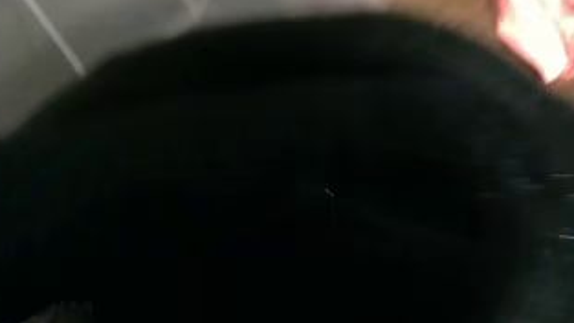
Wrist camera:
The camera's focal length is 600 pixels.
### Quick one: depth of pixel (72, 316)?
Roughly 99 millimeters

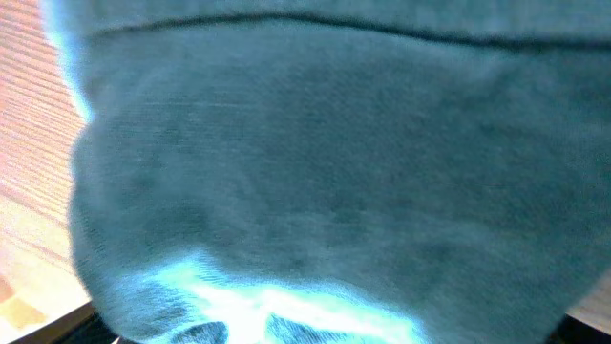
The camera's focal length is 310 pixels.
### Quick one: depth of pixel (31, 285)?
Roughly 358 millimeters

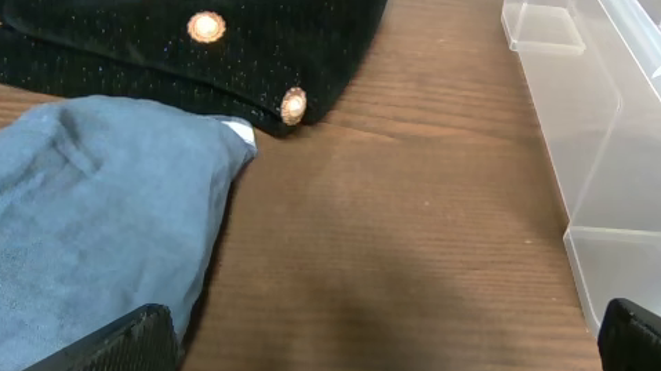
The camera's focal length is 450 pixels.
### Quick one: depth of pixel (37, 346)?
Roughly 173 millimeters

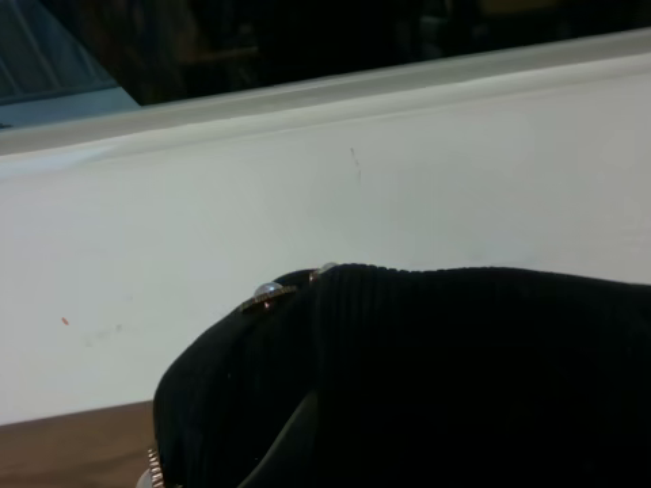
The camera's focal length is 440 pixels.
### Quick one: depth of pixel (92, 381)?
Roughly 594 millimeters

